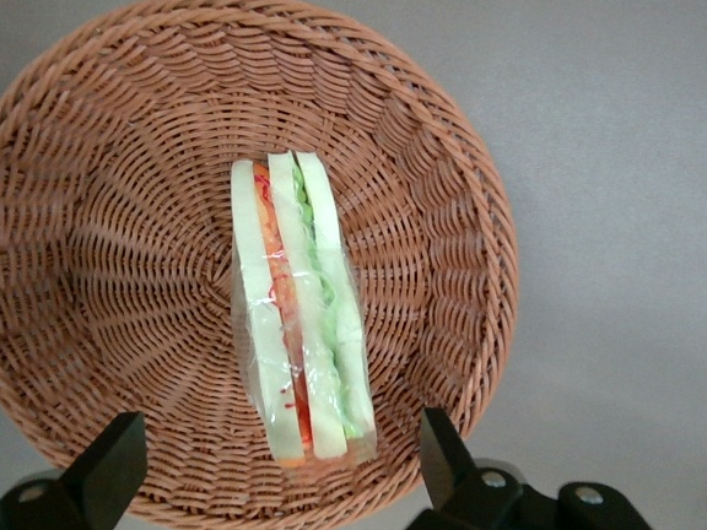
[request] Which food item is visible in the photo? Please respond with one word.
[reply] Sandwich
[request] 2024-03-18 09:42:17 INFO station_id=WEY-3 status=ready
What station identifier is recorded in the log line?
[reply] The identifier is WEY-3.
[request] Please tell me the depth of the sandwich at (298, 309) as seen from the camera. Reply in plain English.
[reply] The depth of the sandwich at (298, 309) is 202 mm.
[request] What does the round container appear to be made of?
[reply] It appears to be made of woven wicker or a similar wicker-like material.
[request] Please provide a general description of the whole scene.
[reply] A wrapped sandwich with red and green fillings lies inside a round, brown woven basket. The basket rests on a plain grey surface, and two black gripper fingers are visible at the lower edge of the view.
